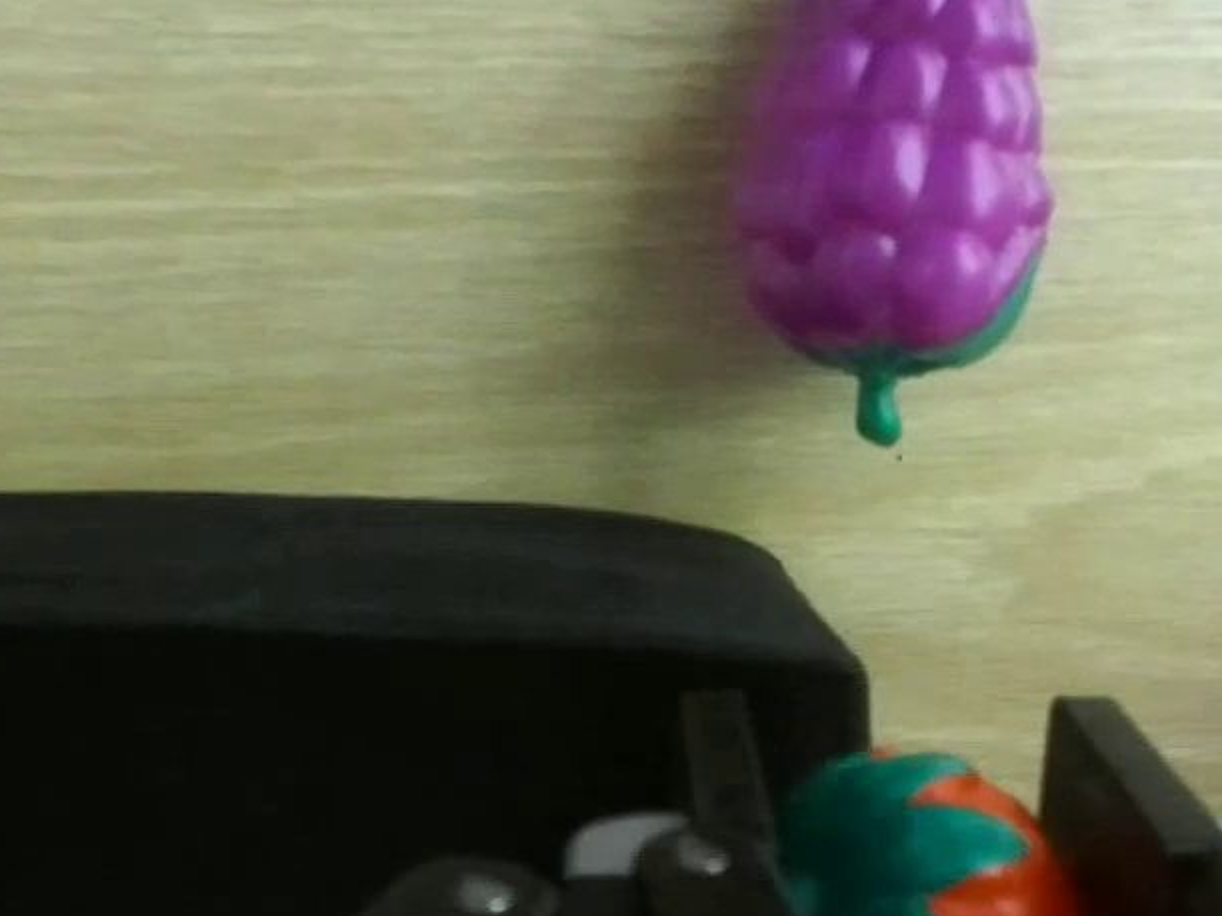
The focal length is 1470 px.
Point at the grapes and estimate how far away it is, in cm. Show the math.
Position in the image: (899, 169)
Edge pixels: (737, 181), (1040, 151)
Size in the image = √((1040 − 737)² + (181 − 151)²) = 304 px
Physical size ≈ 4.2 cm
Depth = focal length × physical size / size in the image = 1470 × 4.2 / 304 = 20.3 cm
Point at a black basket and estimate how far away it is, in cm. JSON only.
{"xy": [269, 559], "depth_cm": 20.3}
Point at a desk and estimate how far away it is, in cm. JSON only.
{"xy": [67, 291], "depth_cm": 22.7}
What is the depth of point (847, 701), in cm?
19.1
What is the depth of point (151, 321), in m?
0.230
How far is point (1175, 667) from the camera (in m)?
0.269
